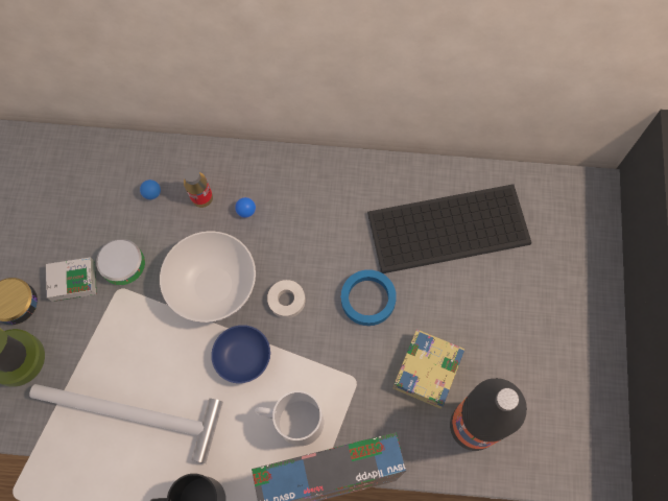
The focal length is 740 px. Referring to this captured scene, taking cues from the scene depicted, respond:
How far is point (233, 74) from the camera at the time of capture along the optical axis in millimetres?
1342

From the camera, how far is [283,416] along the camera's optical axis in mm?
1337

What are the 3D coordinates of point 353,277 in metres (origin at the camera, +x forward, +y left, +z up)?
(1.404, -0.037, -0.051)

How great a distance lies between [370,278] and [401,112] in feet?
1.054

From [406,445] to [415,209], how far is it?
1.485 feet

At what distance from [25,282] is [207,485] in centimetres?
51.3

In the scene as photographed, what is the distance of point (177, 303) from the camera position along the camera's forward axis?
4.553 ft

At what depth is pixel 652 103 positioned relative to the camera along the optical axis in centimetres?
128.7

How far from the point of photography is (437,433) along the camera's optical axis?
1324mm

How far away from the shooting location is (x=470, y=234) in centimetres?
143.6

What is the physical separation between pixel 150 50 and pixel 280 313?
0.522m

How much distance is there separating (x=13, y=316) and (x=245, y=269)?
1.419ft

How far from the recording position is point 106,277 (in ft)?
4.615

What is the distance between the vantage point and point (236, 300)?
4.610 feet

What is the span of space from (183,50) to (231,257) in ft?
1.283

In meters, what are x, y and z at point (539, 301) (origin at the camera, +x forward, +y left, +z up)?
(1.403, -0.393, -0.097)

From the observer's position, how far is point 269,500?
103.0cm

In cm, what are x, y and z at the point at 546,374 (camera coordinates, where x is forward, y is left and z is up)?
(135.5, -39.3, -22.9)
